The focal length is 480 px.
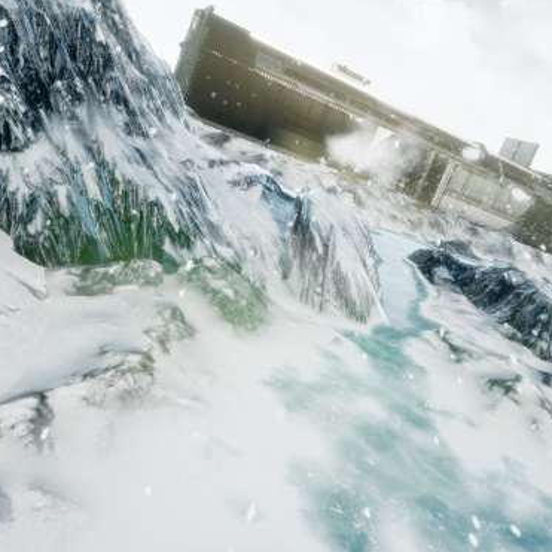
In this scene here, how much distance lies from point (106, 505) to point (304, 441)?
1756 millimetres

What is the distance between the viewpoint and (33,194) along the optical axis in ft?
16.8

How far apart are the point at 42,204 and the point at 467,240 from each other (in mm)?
19581

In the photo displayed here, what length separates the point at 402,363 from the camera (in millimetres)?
6546

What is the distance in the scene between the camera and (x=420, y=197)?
2508 centimetres

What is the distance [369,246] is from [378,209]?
411 inches

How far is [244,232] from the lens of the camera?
7.40m

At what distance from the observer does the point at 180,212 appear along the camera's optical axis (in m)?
5.77

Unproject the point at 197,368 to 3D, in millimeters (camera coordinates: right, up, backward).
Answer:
(-655, -782, -4452)

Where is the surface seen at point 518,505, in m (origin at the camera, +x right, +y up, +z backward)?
(2.31, -2.15, -4.48)

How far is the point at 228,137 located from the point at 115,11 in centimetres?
746

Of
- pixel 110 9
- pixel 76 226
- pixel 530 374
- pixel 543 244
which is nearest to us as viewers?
pixel 76 226

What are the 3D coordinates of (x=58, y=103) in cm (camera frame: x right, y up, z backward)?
(-252, 207, -585)

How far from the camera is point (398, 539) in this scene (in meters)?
3.74

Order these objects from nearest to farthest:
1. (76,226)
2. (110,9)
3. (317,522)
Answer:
(317,522) → (76,226) → (110,9)

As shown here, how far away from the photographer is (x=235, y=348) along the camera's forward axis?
5122 mm

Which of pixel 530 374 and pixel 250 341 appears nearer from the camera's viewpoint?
pixel 250 341

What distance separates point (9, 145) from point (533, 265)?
23.7 m

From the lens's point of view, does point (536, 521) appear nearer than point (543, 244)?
Yes

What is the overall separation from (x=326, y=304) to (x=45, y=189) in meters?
3.71

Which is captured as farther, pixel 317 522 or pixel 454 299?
pixel 454 299

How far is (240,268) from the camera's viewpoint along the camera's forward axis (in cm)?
619

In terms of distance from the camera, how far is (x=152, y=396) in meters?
3.90
